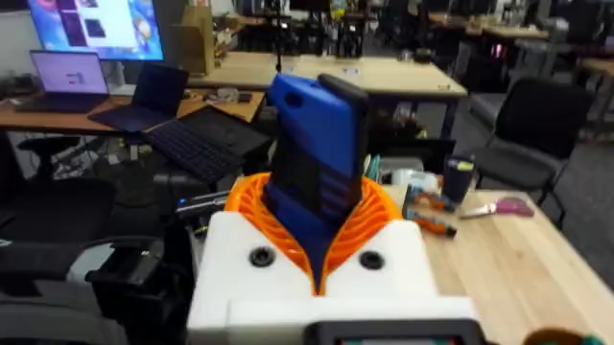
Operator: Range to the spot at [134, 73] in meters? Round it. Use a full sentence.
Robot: The picture puts the spot at [134, 73] at a depth of 2.3 meters.
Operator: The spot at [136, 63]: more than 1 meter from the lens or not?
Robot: yep
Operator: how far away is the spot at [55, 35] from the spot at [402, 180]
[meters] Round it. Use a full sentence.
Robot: In the real scene, the spot at [402, 180] and the spot at [55, 35] are separated by 2.2 meters, point to point.
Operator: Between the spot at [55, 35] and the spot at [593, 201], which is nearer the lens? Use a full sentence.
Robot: Checking the spot at [593, 201] against the spot at [55, 35], the one with less depth is the spot at [55, 35].
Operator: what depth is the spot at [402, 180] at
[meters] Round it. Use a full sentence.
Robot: From the viewpoint of this photo, the spot at [402, 180] is 1.0 meters away.
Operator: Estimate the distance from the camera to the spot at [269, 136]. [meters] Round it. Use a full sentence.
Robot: The estimated depth of the spot at [269, 136] from the camera is 1.2 meters.
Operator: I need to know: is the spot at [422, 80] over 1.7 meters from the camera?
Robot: yep
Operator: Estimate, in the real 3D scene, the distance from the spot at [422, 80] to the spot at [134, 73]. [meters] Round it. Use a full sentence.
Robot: Between the spot at [422, 80] and the spot at [134, 73], the distance is 2.0 meters.
